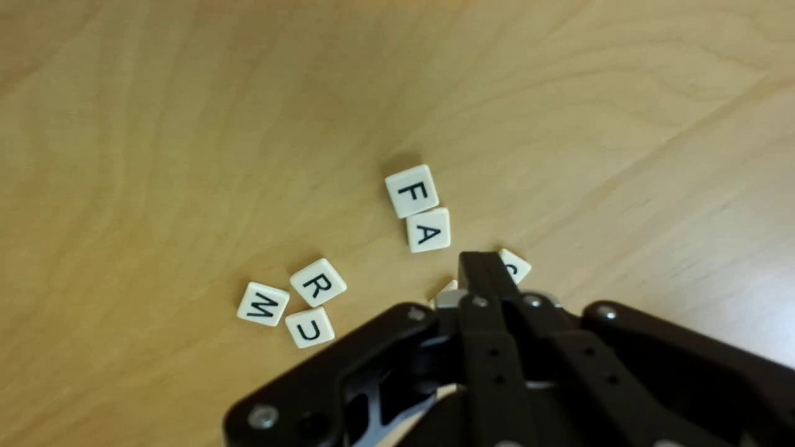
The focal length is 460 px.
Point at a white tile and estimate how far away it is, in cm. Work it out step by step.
Position in the image: (410, 184)
Edge pixels: (390, 198), (434, 183)
Size in pixels = √((434 - 390)² + (198 - 183)²) = 46 px
True size ≈ 1.9 cm
Depth = focal length · true size / size in pixels = 460 · 1.9 / 46 = 19.0 cm
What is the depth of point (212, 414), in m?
0.235
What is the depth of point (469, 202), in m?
0.199
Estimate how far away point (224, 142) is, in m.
0.169
